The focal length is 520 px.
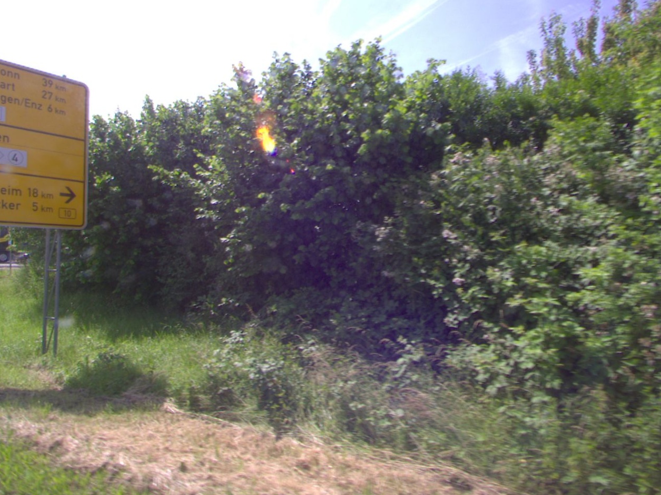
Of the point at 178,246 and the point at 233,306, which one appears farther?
the point at 178,246

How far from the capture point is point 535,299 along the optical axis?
5.40m

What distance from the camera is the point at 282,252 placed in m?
9.93

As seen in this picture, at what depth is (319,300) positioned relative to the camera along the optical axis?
8.15 m

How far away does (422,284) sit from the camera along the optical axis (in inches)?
256

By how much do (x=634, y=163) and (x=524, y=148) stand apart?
2.70m

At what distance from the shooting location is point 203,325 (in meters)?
9.45

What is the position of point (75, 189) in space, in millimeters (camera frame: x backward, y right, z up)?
(-8994, -4462, 978)

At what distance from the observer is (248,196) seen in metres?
9.47

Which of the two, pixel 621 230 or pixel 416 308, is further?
pixel 416 308

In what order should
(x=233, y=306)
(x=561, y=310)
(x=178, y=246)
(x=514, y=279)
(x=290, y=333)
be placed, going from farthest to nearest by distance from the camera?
(x=178, y=246) > (x=233, y=306) > (x=290, y=333) > (x=514, y=279) > (x=561, y=310)

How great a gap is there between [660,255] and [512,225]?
5.01 feet

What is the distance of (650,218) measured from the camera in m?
4.92

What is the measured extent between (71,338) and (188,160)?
4.11 metres

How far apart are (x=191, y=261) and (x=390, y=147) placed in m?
4.88

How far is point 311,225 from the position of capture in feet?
28.2

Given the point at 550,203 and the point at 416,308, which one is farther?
the point at 416,308

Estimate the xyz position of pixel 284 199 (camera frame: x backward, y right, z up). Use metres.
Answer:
(-7.95, -0.71, 0.72)

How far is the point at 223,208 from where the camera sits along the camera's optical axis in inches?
377

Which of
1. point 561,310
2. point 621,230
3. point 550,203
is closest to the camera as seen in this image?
point 621,230

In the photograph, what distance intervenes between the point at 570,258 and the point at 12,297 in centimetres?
1488

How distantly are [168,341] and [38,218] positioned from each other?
2898 millimetres

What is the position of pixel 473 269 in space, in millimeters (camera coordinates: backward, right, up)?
(-6334, 1743, -257)
